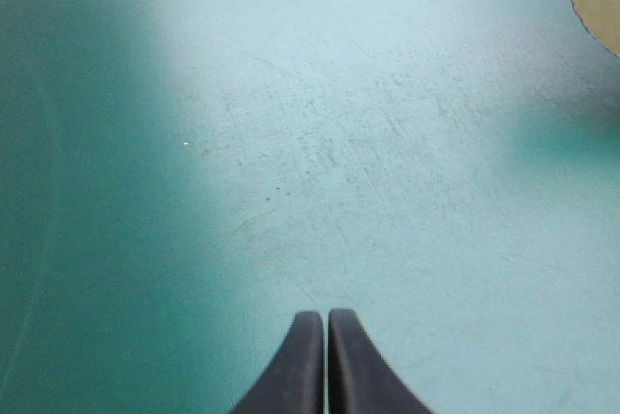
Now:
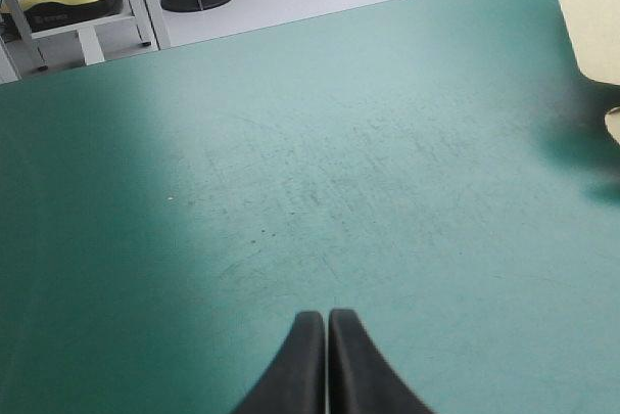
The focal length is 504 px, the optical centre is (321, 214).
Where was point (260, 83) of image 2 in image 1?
[282, 19]
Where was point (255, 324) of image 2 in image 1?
[266, 285]
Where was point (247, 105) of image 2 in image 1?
[267, 45]
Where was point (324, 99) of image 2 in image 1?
[347, 45]
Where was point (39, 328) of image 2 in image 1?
[57, 269]
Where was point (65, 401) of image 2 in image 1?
[84, 344]
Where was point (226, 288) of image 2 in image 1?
[239, 246]
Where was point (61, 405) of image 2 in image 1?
[80, 348]
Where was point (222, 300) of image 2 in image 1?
[234, 257]
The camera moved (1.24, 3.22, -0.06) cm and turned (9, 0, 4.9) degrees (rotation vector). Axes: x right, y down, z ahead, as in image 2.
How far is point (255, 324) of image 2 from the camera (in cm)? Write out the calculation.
Match in image 1: (266, 285)
Lens distortion: small
With the camera's turn undone = (266, 285) rotated by (-9, 0, -4.9) degrees = (274, 373)
Shift in y = 373 - 324 = 49 px
Pixels from centre = 373 - 214 = 159 px
Depth = (focal length × move down - pixels from centre × move ahead) / shift = (504 × 3.22 - 159 × (-0.06)) / 49 = (1622.88 - (-9.54)) / 49 = 1632.42 / 49 = 33.3 cm
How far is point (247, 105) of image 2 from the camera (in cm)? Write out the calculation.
Match in image 1: (267, 45)
Lens distortion: small
With the camera's turn undone = (267, 45) rotated by (-9, 0, -4.9) degrees = (259, 134)
Shift in y = 134 - 105 = 29 px
Pixels from centre = 134 - 214 = -80 px
Depth = (focal length × move down - pixels from centre × move ahead) / shift = (504 × 3.22 - (-80) × (-0.06)) / 29 = (1622.88 - 4.8) / 29 = 1618.08 / 29 = 55.8 cm
